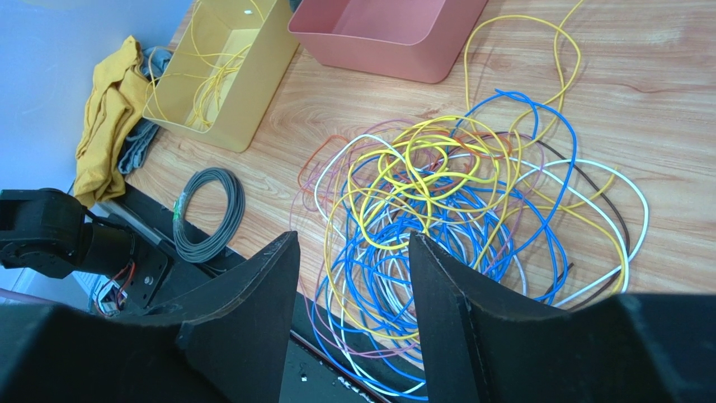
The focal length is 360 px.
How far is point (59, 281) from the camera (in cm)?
58.0
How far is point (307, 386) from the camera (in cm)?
30.7
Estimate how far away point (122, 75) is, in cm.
56.5
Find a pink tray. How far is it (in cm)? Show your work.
Position in the image: (349, 43)
Edges: (300, 41), (465, 41)
Apparent span = 465 − 300 = 165 px
Actual span ≈ 17.5 cm
Distance = focal length × actual span ÷ apparent span = 360 × 17.5 ÷ 165 = 38.2 cm
